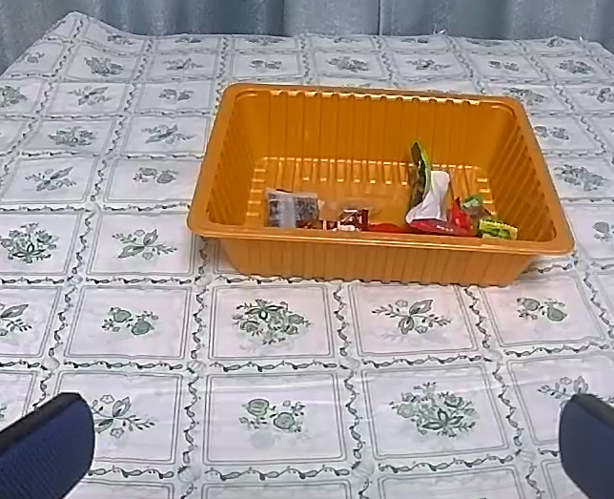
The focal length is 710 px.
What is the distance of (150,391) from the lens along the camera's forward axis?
450 millimetres

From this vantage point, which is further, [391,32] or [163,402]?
[391,32]

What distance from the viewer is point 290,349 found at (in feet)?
1.59

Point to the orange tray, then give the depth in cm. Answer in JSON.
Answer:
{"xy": [346, 264], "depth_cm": 52.4}

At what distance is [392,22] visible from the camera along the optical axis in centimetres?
95.4

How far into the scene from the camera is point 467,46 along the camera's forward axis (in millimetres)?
909

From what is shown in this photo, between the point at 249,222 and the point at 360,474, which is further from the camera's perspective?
the point at 249,222

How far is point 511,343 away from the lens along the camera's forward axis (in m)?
0.49

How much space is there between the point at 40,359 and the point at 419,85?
0.54 m

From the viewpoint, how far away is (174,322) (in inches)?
19.70

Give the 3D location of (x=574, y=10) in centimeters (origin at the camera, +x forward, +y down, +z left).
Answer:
(94.1, -34.6, -38.7)

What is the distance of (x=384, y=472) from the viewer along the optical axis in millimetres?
406

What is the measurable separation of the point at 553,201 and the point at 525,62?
419 mm

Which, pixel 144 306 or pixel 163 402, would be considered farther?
pixel 144 306

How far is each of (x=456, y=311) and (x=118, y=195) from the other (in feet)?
1.01

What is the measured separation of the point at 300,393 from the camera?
0.46 metres

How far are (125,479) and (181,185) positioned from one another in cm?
30.5

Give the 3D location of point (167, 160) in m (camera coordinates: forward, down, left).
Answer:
(0.662, -0.083, 0.132)
